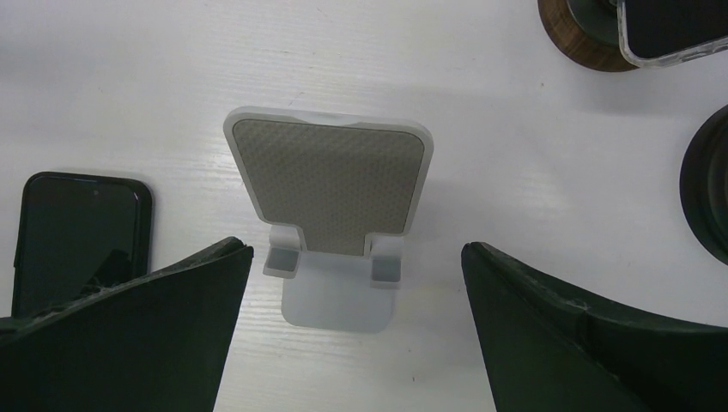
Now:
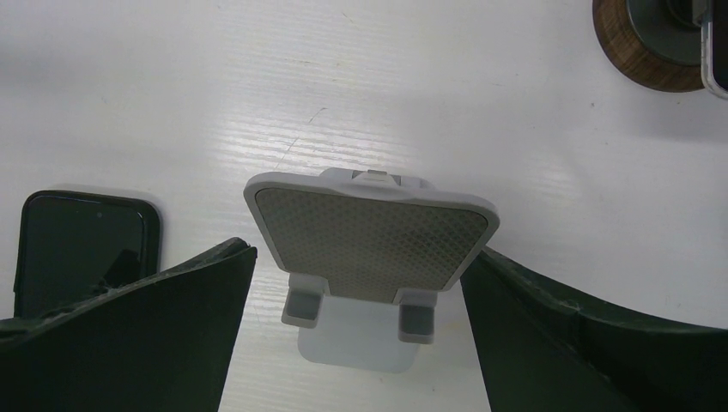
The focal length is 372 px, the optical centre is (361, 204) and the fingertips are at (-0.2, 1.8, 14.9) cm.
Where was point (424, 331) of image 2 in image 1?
[393, 279]
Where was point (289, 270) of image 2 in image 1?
[268, 220]
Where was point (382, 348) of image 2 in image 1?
[359, 306]
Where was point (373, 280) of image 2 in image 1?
[341, 223]
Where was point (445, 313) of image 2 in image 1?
[419, 275]
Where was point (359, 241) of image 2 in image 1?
[323, 174]
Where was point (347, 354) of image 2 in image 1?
[327, 313]
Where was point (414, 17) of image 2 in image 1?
[381, 11]
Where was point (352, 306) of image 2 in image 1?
[328, 260]
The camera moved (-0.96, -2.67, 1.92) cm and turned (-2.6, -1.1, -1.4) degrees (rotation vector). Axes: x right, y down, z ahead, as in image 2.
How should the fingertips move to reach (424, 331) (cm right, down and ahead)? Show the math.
Same point in image 1: (393, 279)
Lens distortion: small
With the camera's turn undone = (393, 279) rotated by (2.6, 1.1, 1.4) degrees = (398, 263)
Disparity in y = 263 - 331 = -68 px
Pixels from centre = 263 - 204 = 59 px
Depth = (focal length * move down - pixels from centre * move ahead) / disparity = (372 * (-2.67) - 59 * 1.92) / (-68) = (-993.24 - 113.28) / (-68) = -1106.52 / (-68) = 16.3 cm
Right of the camera = (x - centre x) * depth / focal length = (424 - 361) * 16.3 / 372 = 2.8 cm
Down from the camera = (y - centre y) * depth / focal length = (331 - 204) * 16.3 / 372 = 5.6 cm
From the fingertips = (right, down, depth) - fingertips = (2.8, 5.6, 16.3) - (-0.2, 1.8, 14.9) = (3.0, 3.8, 1.4) cm
Is that point where the fingertips would close? no
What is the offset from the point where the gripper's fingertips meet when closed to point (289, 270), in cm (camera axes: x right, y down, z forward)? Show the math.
Same point in image 1: (268, 220)
Lens distortion: small
With the camera's turn undone = (268, 220) rotated by (2.6, 1.1, 1.4) degrees = (275, 201)
Disparity in y = 201 - 270 = -69 px
Pixels from centre = 201 - 204 = -3 px
Depth = (focal length * move down - pixels from centre * move ahead) / disparity = (372 * (-2.67) - (-3) * 1.92) / (-69) = (-993.24 - (-5.76)) / (-69) = -987.48 / (-69) = 14.3 cm
Right of the camera = (x - centre x) * depth / focal length = (289 - 361) * 14.3 / 372 = -2.8 cm
Down from the camera = (y - centre y) * depth / focal length = (270 - 204) * 14.3 / 372 = 2.5 cm
From the fingertips = (right, down, depth) - fingertips = (-2.8, 2.5, 14.3) - (-0.2, 1.8, 14.9) = (-2.6, 0.7, -0.6) cm
Is that point where the fingertips would close? maybe
